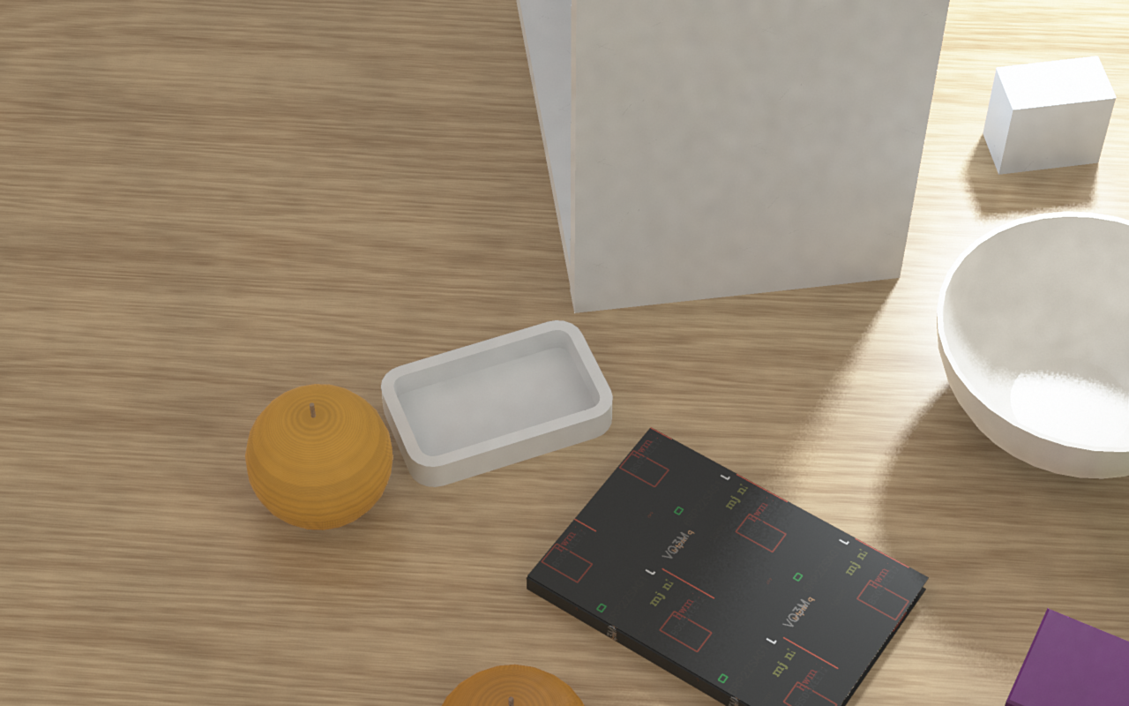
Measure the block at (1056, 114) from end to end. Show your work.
Actual size ≈ 8.0 cm
Edge pixels: (985, 122), (1112, 108)
Size in the image = sqrt((1112 - 985)^2 + (122 - 108)^2) = 128 px
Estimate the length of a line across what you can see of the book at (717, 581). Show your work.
Actual size ≈ 18.2 cm
Edge pixels: (583, 509), (872, 666)
Size in the image = sqrt((872 - 583)^2 + (666 - 509)^2) = 329 px
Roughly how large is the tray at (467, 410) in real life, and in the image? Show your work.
Actual size ≈ 12.6 cm
Edge pixels: (393, 434), (600, 370)
Size in the image = sqrt((600 - 393)^2 + (434 - 370)^2) = 217 px
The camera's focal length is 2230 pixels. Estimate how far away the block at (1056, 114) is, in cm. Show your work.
Distance from the camera = focal length * actual size / size in the image = 2230 * 8.0 / 128 = 139.4 cm
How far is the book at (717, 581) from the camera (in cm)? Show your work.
Distance from the camera = focal length * actual size / size in the image = 2230 * 18.2 / 329 = 123.4 cm
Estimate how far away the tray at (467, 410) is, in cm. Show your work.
Distance from the camera = focal length * actual size / size in the image = 2230 * 12.6 / 217 = 129.5 cm
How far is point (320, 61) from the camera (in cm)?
148.2
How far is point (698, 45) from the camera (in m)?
1.187
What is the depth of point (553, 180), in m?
1.392
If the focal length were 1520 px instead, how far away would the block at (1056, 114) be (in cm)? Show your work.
Distance from the camera = focal length * actual size / size in the image = 1520 * 8.0 / 128 = 95.0 cm
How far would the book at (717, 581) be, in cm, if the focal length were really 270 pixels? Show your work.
Distance from the camera = focal length * actual size / size in the image = 270 * 18.2 / 329 = 14.9 cm
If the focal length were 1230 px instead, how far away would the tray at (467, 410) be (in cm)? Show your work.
Distance from the camera = focal length * actual size / size in the image = 1230 * 12.6 / 217 = 71.4 cm
